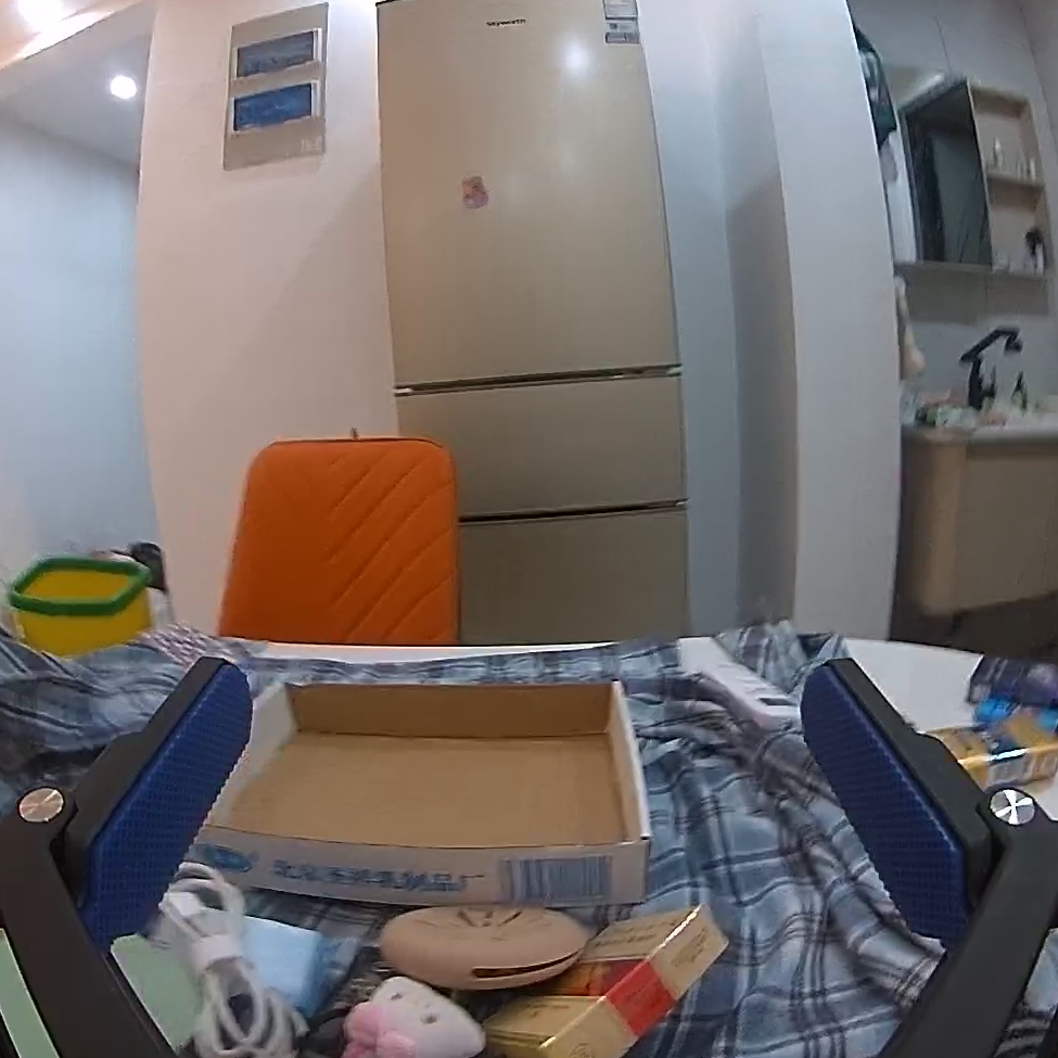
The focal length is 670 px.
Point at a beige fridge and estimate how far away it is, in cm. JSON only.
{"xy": [524, 209], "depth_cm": 114.7}
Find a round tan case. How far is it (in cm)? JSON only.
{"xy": [470, 950], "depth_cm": 19.5}
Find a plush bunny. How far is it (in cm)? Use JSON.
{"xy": [404, 1032], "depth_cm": 15.6}
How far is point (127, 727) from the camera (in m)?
0.374
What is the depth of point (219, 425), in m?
1.770
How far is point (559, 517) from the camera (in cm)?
122.5
